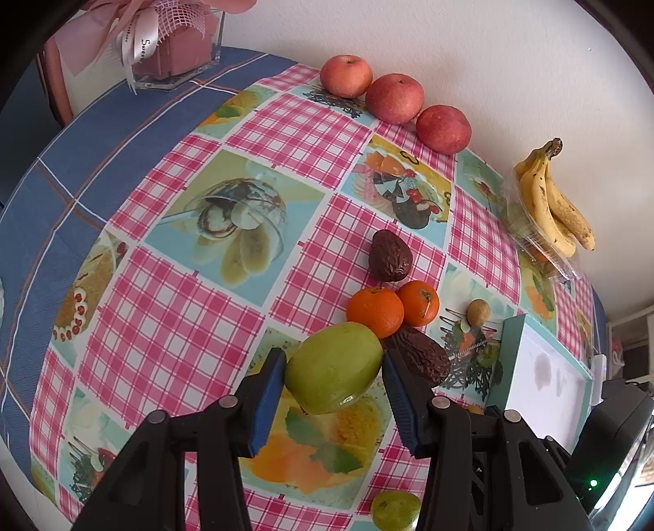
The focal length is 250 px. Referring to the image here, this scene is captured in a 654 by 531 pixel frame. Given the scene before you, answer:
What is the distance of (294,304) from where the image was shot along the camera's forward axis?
0.581 ft

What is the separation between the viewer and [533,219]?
21.8 centimetres

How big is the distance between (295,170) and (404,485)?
29.2cm

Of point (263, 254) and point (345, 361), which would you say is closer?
point (345, 361)

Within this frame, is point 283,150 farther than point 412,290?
Yes

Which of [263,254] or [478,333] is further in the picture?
[478,333]

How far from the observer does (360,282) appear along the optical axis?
0.20 m

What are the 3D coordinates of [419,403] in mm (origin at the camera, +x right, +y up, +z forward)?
(30, -39, 75)

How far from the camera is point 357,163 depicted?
22.9 cm

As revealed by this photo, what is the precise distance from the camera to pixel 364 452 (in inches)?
6.20

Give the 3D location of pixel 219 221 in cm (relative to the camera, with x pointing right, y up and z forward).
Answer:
(-8.8, 5.2, 17.9)

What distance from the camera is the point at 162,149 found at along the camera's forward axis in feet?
0.60

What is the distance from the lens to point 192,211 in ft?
0.57

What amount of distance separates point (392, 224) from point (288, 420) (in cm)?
18.4

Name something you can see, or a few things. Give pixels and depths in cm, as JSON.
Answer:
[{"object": "worktop", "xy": [172, 311], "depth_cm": 15.0}, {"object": "dark avocado", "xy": [421, 355], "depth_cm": 16.2}, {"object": "green mango", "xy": [333, 368], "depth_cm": 10.1}]

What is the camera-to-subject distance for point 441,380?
0.16m

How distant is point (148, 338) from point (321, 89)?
1.181ft

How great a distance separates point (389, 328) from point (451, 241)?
0.13m
